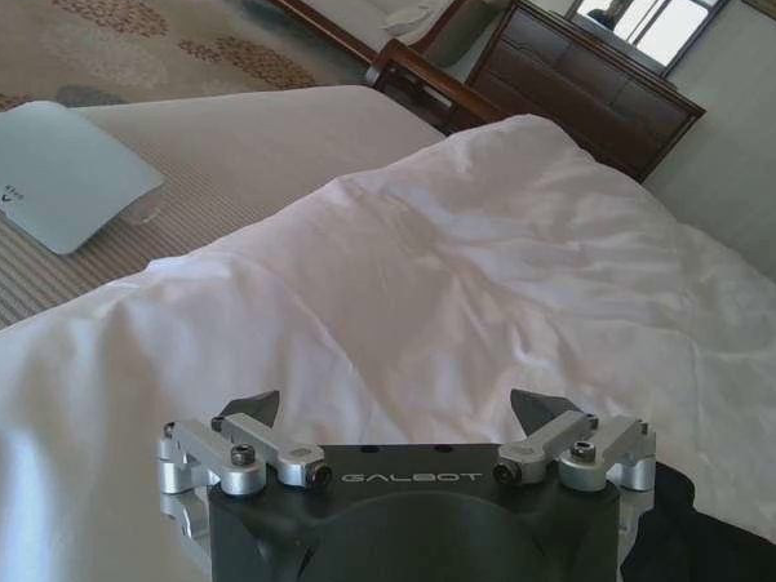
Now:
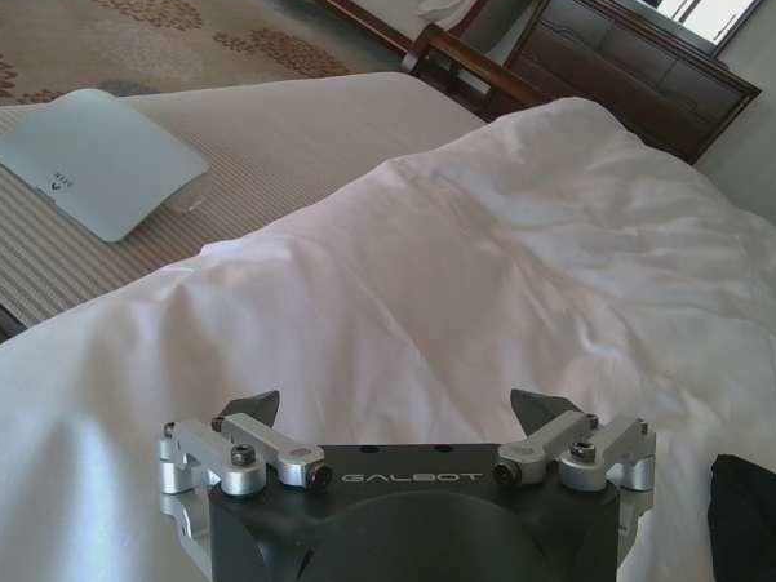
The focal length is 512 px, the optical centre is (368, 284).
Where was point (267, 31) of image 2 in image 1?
[234, 39]
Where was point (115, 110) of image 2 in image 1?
[70, 123]
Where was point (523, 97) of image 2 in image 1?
[481, 113]
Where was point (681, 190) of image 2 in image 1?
[624, 206]
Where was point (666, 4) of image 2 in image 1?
[622, 26]
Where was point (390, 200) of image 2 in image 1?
[334, 218]
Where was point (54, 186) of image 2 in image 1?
[4, 198]
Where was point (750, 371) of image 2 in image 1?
[673, 378]
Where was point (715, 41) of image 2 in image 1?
[665, 63]
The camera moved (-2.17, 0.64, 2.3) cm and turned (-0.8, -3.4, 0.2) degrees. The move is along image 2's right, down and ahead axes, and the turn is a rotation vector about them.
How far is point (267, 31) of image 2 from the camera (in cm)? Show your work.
Same point in image 1: (234, 39)
Lens distortion: small
Corrected for the turn = (234, 39) rotated by (0.8, 3.4, -0.2) degrees = (264, 34)
Disparity in x = 264 - 267 = -3 px, too small to triangulate
Estimated depth ≈ 258.2 cm
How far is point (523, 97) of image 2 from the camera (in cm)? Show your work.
Same point in image 1: (481, 113)
Lens distortion: small
Corrected for the turn = (481, 113) rotated by (0.8, 3.4, -0.2) degrees = (513, 102)
Disparity in x = 513 - 523 = -10 px
Pixels from centre = 513 - 368 = 145 px
Depth = (focal length * move right - pixels from centre * move ahead) / disparity = (512 * (-2.17) - 145 * 2.3) / (-10) = (-1111.04 - 333.5) / (-10) = -1444.54 / (-10) = 144.5 cm
